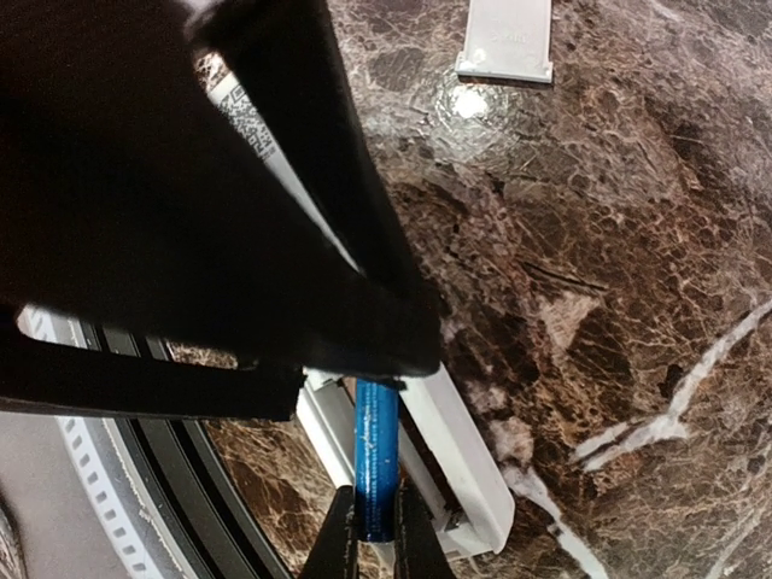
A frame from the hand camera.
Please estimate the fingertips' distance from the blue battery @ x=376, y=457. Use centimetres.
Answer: The gap is 1.5 centimetres.
